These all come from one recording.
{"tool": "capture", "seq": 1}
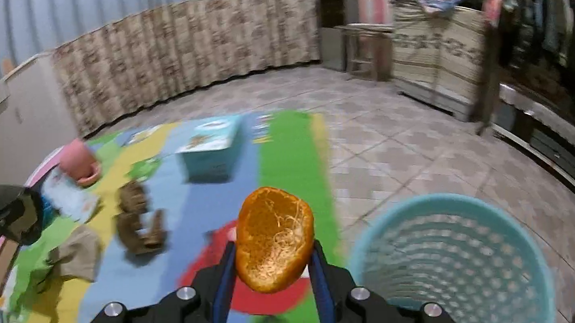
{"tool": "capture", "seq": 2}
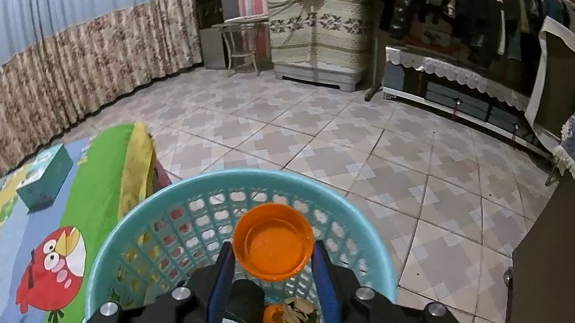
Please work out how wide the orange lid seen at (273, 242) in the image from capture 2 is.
3.9 cm, roughly.

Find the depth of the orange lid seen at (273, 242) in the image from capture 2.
Around 12.1 cm.

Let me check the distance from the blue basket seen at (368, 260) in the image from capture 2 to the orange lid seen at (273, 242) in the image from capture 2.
I get 10.5 cm.

